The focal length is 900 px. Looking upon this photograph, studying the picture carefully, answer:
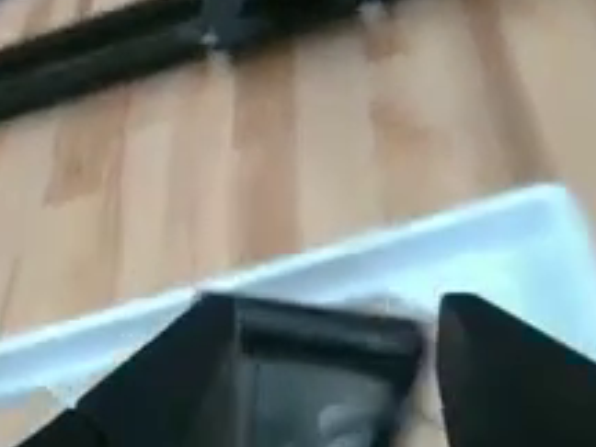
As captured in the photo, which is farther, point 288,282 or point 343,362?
point 288,282

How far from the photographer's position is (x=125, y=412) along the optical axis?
0.07m

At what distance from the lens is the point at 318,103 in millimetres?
546

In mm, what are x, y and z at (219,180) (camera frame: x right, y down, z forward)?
(-47, -26, 531)

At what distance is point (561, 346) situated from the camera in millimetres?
91

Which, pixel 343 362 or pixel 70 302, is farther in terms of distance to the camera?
pixel 70 302

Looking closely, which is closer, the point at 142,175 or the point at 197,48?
the point at 142,175

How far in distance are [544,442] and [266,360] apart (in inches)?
5.74

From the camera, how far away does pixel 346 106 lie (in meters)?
0.53

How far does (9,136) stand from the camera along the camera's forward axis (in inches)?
25.43

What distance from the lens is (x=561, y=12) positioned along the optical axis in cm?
52.4

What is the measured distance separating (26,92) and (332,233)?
12.14 inches

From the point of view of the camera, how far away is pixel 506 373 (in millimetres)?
85

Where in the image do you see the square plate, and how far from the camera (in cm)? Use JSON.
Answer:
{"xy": [313, 440], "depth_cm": 20.6}

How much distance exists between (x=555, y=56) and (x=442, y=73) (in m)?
0.06

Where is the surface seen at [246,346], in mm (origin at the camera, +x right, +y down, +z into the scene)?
(-13, 30, 221)

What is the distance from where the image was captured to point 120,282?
1.646 feet
